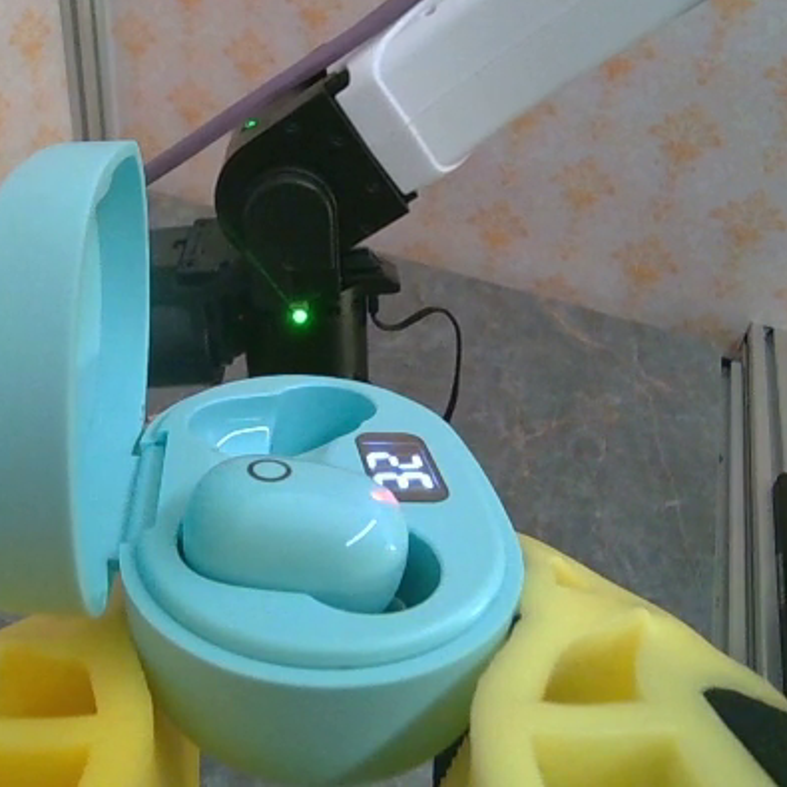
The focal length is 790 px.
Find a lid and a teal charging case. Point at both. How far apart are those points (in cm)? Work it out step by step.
Lid: pixel (54, 349), depth: about 6.3 cm
Teal charging case: pixel (297, 688), depth: about 6.2 cm
Gap in the image plane: about 3.3 cm
Depth gap = 6.3 - 6.2 = 0.1 cm
Total distance = sqrt(gap in the image plane^2 + depth gap^2) = sqrt(3.3^2 + 0.1^2) = 3.3 cm
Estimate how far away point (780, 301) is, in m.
0.697
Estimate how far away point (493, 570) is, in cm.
7.4
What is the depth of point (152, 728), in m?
0.063
